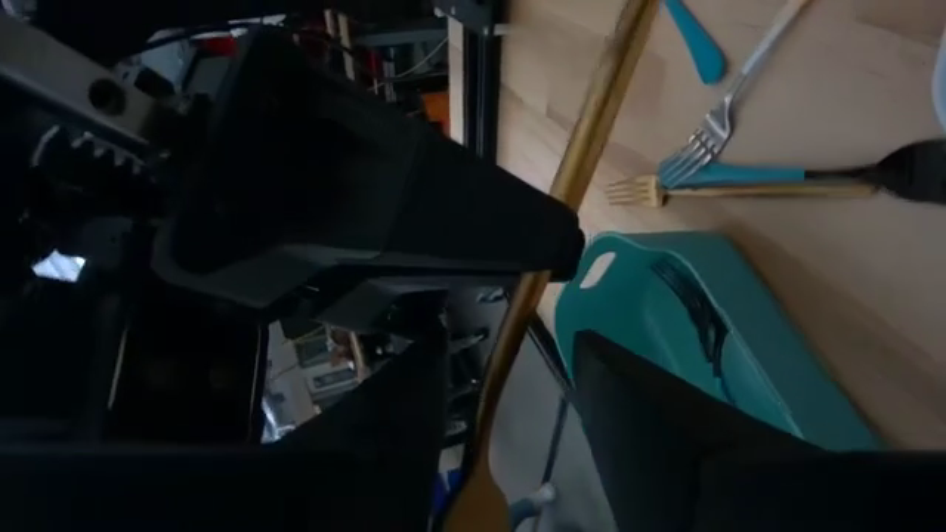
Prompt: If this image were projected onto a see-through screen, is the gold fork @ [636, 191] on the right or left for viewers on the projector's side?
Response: right

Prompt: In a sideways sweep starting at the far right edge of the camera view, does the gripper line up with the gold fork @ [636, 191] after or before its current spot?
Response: before

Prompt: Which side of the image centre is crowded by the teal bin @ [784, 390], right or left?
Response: right

